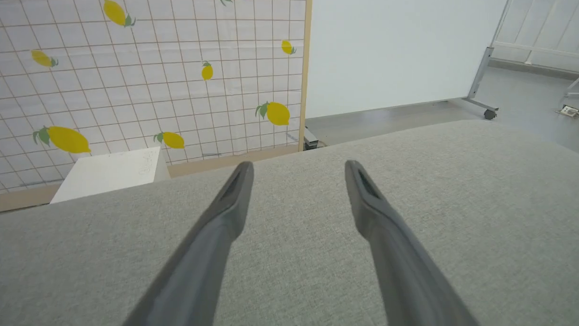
- please estimate depth for the lemon-print tiled panel at (130, 60)
A rough figure will do. Reply in plain English.
- Looks like 22 inches.
- please estimate depth for the white box at (111, 172)
A rough figure will do. Reply in plain English.
- Looks like 23 inches.
- please estimate depth for the plain white board at (404, 46)
A rough figure will do. Reply in plain English.
- Looks like 40 inches.
- please estimate depth for the spot at pixel (77, 14)
A rough figure will do. Reply in plain English.
- Looks like 18 inches.
- please estimate depth for the spot at pixel (116, 29)
A rough figure will do. Reply in plain English.
- Looks like 20 inches.
- please estimate depth for the spot at pixel (476, 176)
A rough figure will do. Reply in plain English.
- Looks like 10 inches.
- dist the lemon-print tiled panel at (130, 60) to the white box at (111, 172)? A rough figure will do. Reply in plain English.
- Around 11 inches, point to point.
